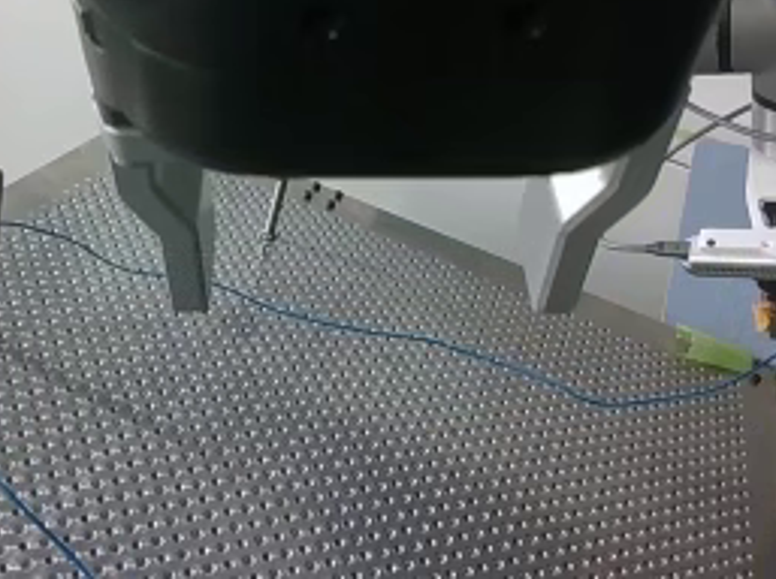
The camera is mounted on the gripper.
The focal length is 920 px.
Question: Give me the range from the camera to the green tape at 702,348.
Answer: 99.0 centimetres

